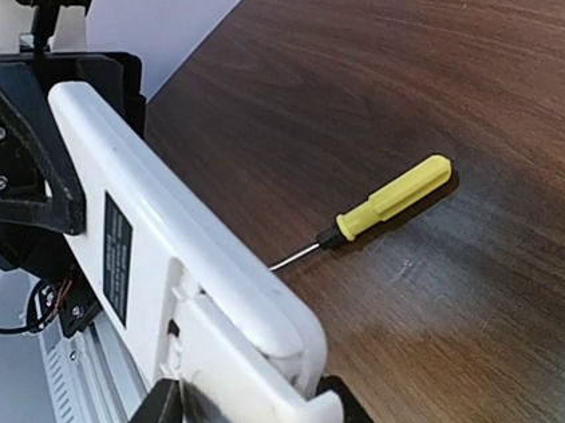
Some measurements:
Query: How big is the gap between the gripper tips and the screwdriver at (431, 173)? Reply in plain English.
Result: It's 21.4 centimeters.
